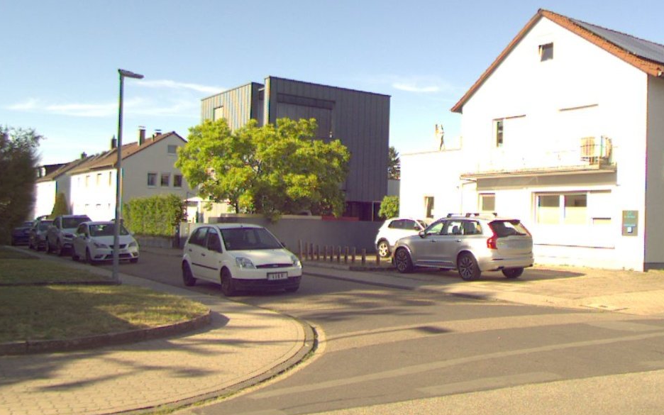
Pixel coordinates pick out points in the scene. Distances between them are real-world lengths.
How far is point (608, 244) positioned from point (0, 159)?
20.9 meters

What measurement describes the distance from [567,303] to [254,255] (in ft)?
21.5

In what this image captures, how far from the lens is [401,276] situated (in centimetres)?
1938

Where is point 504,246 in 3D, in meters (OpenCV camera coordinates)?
(4.72, 1.03, 19.01)

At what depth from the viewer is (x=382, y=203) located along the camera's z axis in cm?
4156

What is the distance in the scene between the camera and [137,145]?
64.8 m

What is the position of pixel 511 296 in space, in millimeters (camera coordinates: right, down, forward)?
(3994, 1880, 15355)

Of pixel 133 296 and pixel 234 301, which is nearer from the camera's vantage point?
pixel 133 296

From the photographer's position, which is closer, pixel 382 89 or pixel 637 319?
pixel 637 319

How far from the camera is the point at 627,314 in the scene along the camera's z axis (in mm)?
12162

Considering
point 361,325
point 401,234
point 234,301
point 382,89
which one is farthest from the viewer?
point 382,89

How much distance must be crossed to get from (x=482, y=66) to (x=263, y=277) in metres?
16.4

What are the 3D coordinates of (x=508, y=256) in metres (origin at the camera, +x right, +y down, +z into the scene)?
(4.83, 1.27, 18.95)

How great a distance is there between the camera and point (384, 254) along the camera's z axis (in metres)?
24.7

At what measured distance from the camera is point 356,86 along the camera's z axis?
43498 mm

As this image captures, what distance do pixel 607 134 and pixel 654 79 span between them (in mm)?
2203

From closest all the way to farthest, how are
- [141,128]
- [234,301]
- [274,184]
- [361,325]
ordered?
[361,325] → [234,301] → [274,184] → [141,128]

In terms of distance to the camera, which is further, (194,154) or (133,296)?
(194,154)

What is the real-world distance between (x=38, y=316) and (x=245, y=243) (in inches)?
275

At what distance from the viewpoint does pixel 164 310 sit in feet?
31.1

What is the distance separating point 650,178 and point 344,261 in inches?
401

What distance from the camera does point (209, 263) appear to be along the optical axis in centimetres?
1534

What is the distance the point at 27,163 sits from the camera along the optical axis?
25.2m
